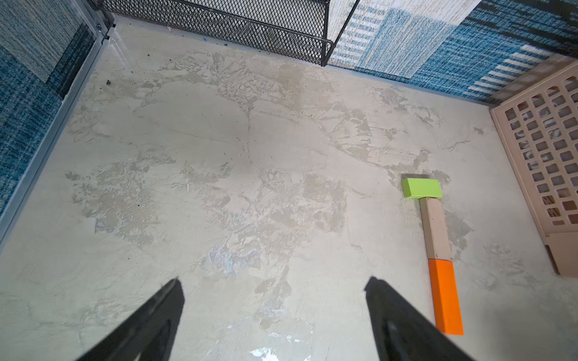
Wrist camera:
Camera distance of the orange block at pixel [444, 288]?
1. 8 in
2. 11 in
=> 2
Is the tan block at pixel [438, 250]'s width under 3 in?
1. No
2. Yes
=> 2
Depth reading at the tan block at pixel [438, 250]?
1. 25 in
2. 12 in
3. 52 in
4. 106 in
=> 2
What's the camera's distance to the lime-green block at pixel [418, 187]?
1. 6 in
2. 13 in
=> 2
